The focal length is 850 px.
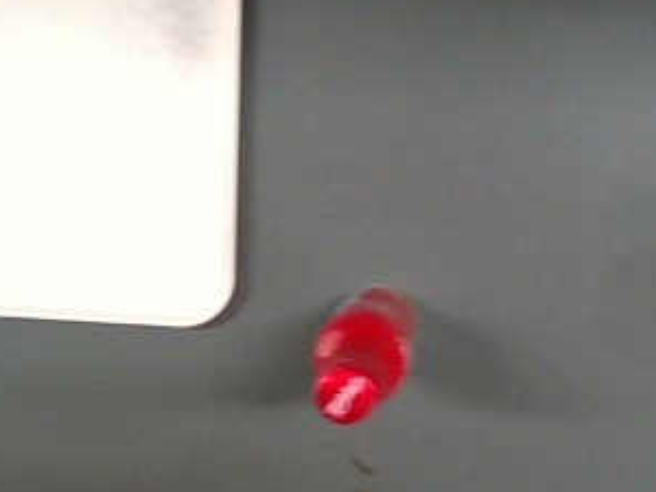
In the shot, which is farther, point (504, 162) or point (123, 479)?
point (123, 479)

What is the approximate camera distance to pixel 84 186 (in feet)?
1.88

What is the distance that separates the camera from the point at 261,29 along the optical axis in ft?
1.82

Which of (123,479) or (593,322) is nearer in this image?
(593,322)

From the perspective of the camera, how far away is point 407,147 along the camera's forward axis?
55.0 centimetres

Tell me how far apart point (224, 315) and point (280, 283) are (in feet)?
0.15

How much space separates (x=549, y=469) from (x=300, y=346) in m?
0.19

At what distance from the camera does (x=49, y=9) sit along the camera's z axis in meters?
0.57

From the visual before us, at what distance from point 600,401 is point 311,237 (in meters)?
0.22

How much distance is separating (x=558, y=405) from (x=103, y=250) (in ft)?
1.05

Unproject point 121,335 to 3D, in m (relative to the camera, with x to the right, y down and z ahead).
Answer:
(-0.138, 0.061, 0.581)

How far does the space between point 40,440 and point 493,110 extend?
38.0cm

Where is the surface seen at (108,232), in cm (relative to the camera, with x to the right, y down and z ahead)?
(-14.3, -0.8, 57.4)

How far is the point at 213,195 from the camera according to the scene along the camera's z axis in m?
0.56

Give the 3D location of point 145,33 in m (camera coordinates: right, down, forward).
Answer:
(-0.114, -0.134, 0.561)

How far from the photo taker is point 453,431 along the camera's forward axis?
562 millimetres

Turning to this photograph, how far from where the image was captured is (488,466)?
0.56m

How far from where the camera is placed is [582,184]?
539 mm

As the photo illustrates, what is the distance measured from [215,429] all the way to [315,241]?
0.15 meters

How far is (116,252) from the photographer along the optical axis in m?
0.57
